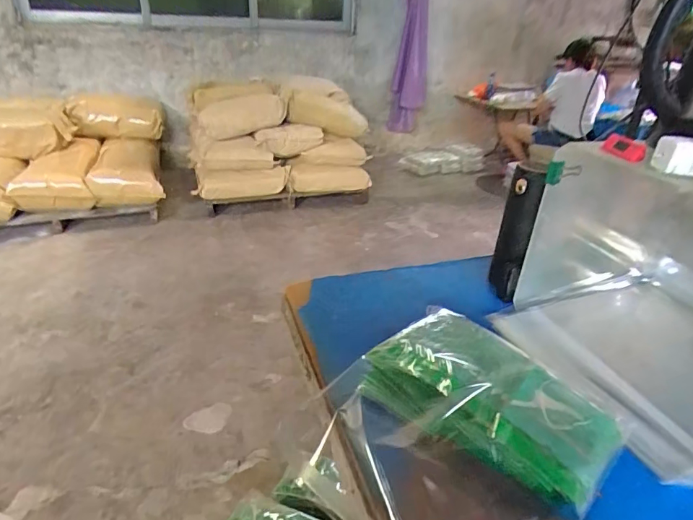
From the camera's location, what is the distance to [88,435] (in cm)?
142.3

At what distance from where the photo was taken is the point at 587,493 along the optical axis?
43.1 cm

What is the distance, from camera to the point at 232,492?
124.7 centimetres

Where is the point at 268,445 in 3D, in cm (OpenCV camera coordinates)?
(-23.1, 55.2, 134.5)

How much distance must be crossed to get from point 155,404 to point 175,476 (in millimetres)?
304

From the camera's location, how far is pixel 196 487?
1270mm

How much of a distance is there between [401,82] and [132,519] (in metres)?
2.159

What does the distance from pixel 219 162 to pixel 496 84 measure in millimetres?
1619

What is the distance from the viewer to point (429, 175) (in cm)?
268.2

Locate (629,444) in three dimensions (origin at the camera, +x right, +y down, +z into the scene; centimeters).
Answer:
(30.7, 20.1, 49.1)

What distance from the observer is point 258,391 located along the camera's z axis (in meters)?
1.569

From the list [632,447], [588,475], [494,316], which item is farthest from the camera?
[494,316]

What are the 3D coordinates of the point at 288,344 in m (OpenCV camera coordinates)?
(-0.230, 0.333, 1.787)

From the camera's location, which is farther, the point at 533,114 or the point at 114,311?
the point at 533,114

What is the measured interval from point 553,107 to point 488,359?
2277 mm

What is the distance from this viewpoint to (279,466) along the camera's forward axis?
1250mm

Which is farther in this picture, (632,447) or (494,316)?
(494,316)

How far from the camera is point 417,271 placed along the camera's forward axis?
804mm

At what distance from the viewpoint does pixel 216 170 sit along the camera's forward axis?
276.0cm

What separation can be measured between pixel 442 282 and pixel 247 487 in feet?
2.863

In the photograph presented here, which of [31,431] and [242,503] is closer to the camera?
[242,503]

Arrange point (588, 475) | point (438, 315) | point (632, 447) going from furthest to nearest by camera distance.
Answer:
point (438, 315), point (632, 447), point (588, 475)

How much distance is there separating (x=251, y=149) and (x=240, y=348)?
4.060ft
